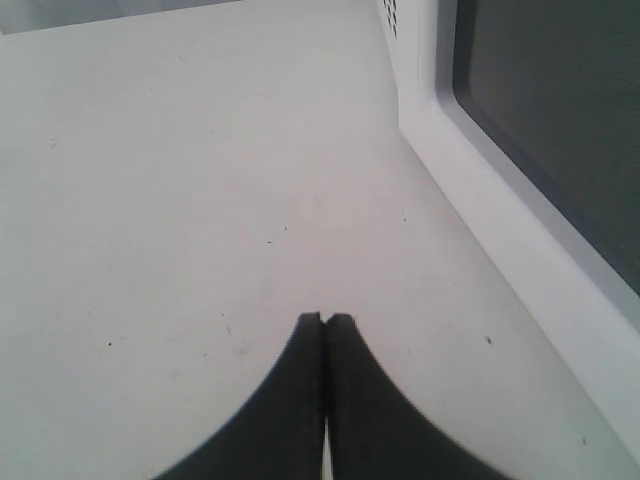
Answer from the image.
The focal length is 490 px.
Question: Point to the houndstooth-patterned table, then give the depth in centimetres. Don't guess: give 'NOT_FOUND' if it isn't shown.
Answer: NOT_FOUND

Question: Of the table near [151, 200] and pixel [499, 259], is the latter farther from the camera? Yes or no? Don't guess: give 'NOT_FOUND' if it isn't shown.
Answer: no

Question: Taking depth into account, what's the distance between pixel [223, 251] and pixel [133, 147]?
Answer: 15.4 cm

